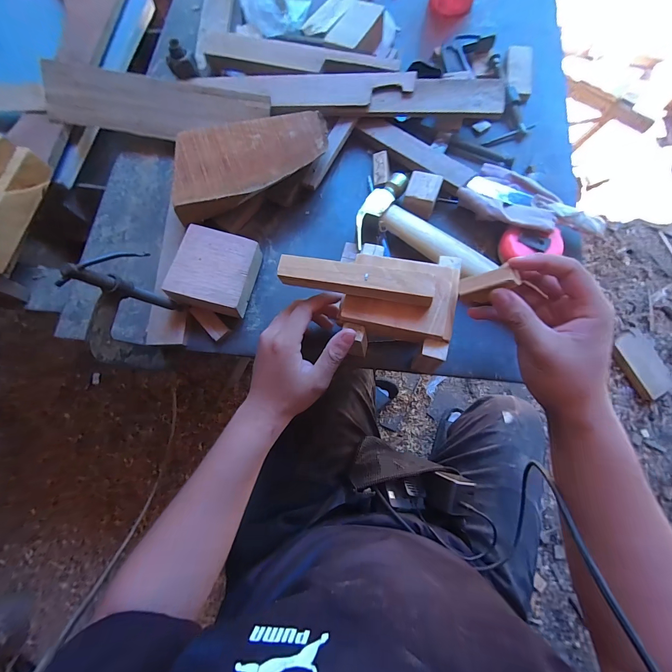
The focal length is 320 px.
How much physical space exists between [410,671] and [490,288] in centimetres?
26.6

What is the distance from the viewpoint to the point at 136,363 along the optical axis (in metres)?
0.352

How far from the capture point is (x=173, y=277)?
0.364 m

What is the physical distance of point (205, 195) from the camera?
0.381 m

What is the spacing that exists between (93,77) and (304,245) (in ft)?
1.190

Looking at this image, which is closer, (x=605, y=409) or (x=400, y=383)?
(x=605, y=409)

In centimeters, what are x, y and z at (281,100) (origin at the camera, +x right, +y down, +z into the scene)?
(-7.3, -31.5, 43.0)

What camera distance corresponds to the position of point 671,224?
1.225 meters

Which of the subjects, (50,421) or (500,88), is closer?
(500,88)

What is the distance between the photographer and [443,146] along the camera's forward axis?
431mm

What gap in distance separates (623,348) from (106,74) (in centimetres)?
149.4

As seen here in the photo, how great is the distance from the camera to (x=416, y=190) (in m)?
0.390

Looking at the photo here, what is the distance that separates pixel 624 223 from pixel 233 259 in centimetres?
152.7

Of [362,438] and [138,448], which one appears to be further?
[138,448]

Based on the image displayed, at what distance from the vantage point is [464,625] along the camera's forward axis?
0.250 metres

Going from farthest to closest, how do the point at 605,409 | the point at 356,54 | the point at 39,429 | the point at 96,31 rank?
the point at 39,429
the point at 96,31
the point at 356,54
the point at 605,409

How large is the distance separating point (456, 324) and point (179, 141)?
410mm

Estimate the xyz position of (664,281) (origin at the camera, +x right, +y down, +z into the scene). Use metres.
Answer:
(1.199, -0.199, 1.177)

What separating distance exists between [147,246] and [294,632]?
0.444 m

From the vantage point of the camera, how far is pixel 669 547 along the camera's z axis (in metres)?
0.260

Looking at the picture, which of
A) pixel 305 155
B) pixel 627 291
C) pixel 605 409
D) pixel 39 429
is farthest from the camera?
pixel 627 291

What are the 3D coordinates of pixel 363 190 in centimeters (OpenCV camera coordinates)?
(3.6, -19.6, 43.4)

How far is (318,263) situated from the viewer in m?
0.305
